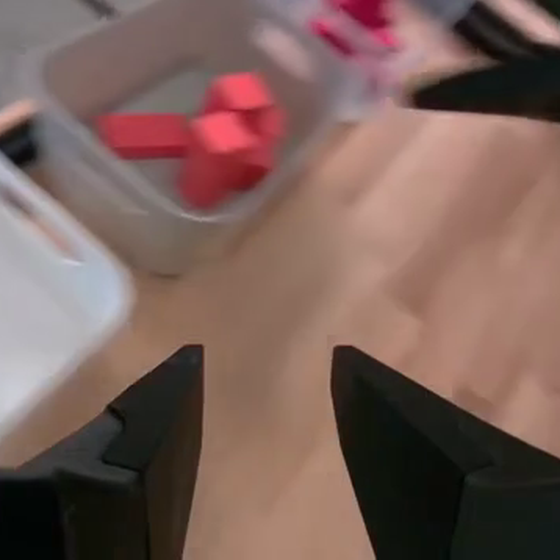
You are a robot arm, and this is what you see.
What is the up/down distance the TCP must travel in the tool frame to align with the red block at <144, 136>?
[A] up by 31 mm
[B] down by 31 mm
[A]
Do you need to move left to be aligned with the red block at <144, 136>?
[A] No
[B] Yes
[B]
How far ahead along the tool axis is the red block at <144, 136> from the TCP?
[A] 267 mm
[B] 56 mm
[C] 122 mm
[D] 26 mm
[A]
